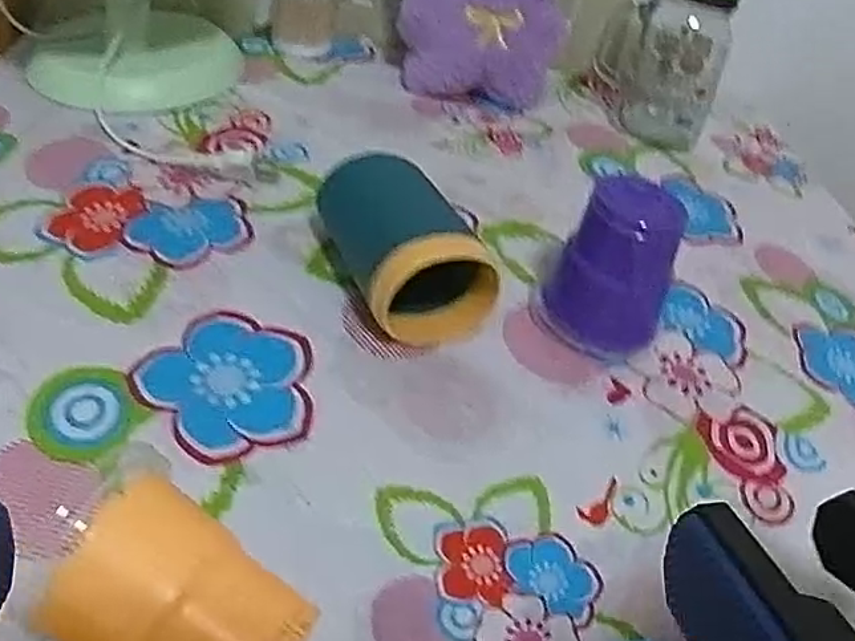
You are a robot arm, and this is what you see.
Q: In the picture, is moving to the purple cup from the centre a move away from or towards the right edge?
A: towards
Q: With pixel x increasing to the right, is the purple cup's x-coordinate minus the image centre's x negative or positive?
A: positive
